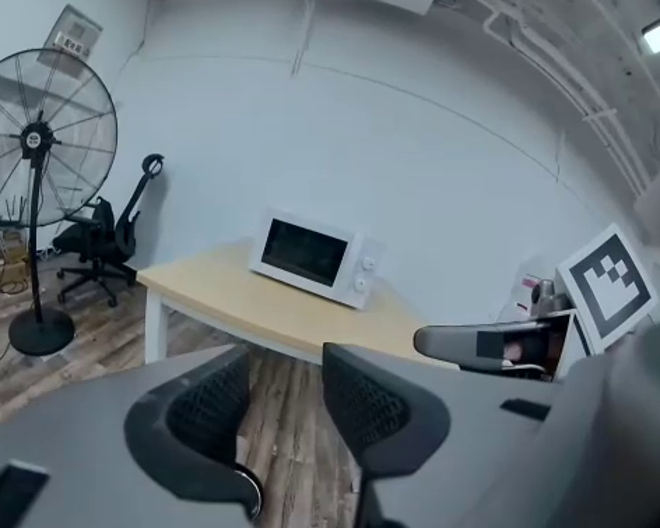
Q1. Is it the spot at pixel (101, 323) or the spot at pixel (141, 127) that's farther from the camera?
A1. the spot at pixel (141, 127)

Q2. Is it the spot at pixel (313, 76) or the spot at pixel (348, 277) that's farther from the camera?
A2. the spot at pixel (313, 76)

Q3. Is it the spot at pixel (278, 334) or the spot at pixel (353, 125) that's farther from the camera?
A3. the spot at pixel (353, 125)

Q4. How far is the spot at pixel (278, 334) located from the spot at pixel (101, 323)? A rough figure will do.
A4. 1114 mm

Q5. depth of the spot at pixel (292, 80)
A rough figure will do.
A5. 863 mm

